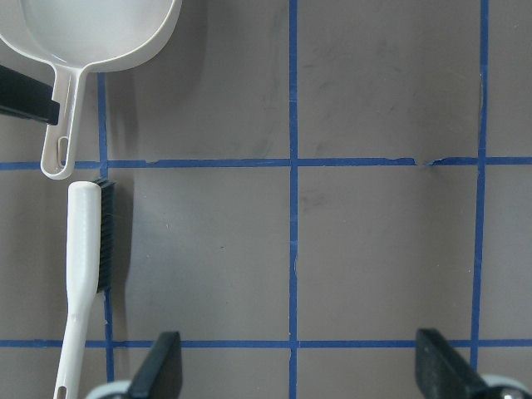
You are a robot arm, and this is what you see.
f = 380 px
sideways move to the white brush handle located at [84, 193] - Left 22 centimeters
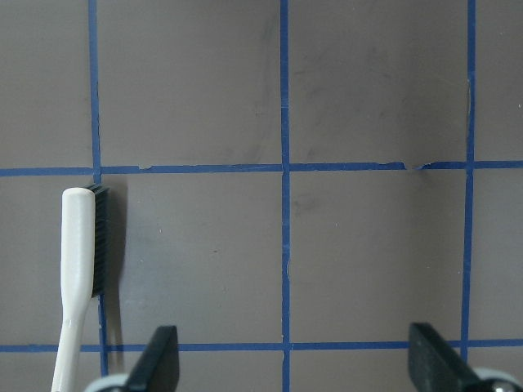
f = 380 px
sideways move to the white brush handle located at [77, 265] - Left 23 centimeters
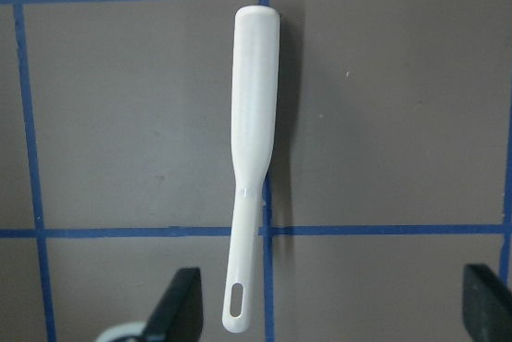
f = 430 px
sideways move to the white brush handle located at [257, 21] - Left 5 centimeters
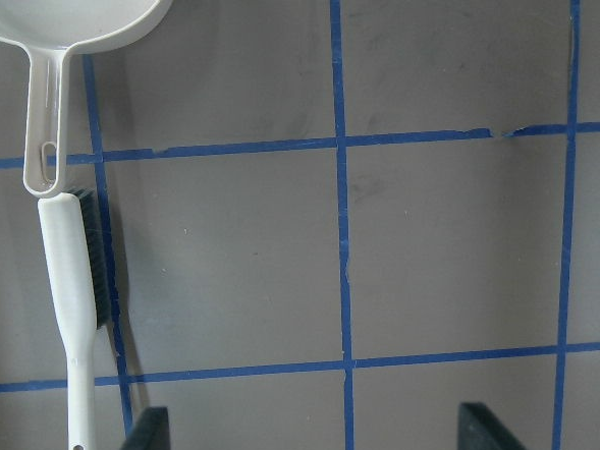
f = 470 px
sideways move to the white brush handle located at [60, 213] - Left 21 centimeters
